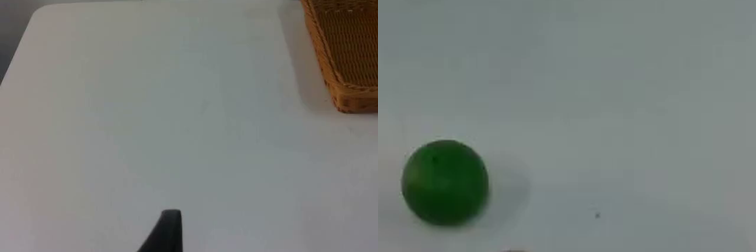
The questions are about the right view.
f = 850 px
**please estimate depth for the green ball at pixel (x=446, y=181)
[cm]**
41.6 cm

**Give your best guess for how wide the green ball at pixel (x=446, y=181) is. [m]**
0.043 m

